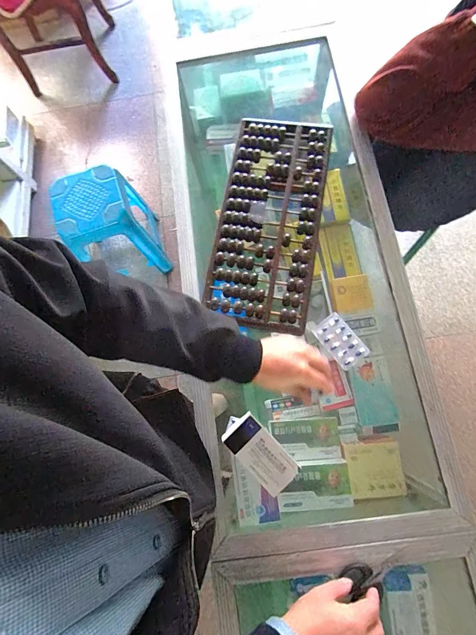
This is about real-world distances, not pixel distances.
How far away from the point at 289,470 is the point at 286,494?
0.18 meters

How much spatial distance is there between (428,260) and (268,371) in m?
1.30

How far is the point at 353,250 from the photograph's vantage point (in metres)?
0.75

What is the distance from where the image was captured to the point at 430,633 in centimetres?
57.3

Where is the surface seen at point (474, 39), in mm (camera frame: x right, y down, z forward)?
(361, -424, 478)

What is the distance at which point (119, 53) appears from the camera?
1826 millimetres

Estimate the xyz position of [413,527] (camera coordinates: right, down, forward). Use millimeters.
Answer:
(259, 310, 464)

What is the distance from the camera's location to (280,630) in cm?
36.1

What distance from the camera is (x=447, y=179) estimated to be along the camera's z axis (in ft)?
2.50

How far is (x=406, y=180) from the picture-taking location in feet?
2.43

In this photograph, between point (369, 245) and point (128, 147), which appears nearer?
point (369, 245)

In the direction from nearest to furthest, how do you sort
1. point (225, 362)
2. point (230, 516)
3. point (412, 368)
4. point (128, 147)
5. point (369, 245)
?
point (225, 362) → point (412, 368) → point (230, 516) → point (369, 245) → point (128, 147)

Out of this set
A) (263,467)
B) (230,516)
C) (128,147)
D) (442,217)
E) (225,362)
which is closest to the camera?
(225,362)

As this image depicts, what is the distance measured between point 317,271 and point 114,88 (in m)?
1.74

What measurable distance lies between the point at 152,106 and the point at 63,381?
6.347 feet

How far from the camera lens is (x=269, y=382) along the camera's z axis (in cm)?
43.5

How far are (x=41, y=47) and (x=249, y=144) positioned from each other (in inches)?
69.78

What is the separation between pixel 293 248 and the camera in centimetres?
56.0

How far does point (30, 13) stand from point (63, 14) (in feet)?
0.46

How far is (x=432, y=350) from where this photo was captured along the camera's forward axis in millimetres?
1344

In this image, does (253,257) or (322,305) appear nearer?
(253,257)

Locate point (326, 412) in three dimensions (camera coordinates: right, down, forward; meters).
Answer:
(0.192, 0.206, 0.683)

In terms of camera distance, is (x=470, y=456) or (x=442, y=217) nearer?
(x=442, y=217)
